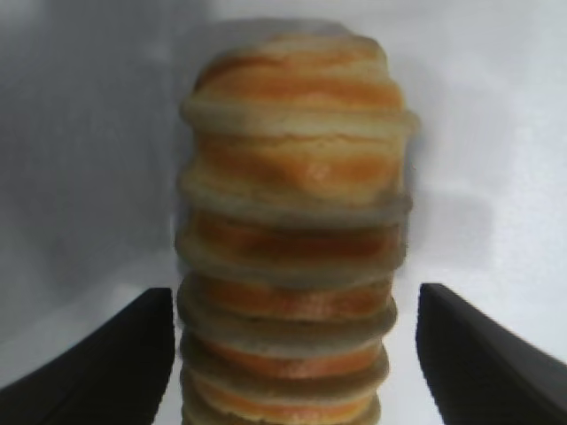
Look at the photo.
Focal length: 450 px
Query: Depth comparison between point <275, 238> and point <359, 12>: which is farther?
Result: point <359, 12>
Query: Find the distance between the bread located at <294, 240> and the camera. (in cm)
Result: 10.0
Query: Which is closer to the camera if you compare point <231, 34> and point <38, 281>?
Result: point <231, 34>
Query: How far off is the bread located at <294, 240> from point <262, 299> in cm?
Result: 1.5
Query: Range to point <262, 299> in cm?
Result: 10.2
Query: Distance between point <275, 238> and point <547, 247> please
(in cm)
Result: 9.3
Query: What's the distance from my viewpoint to point <513, 206> in cm?
Result: 14.0
Query: What's the distance to point <547, 247> from the camera position in cm?
Result: 14.2
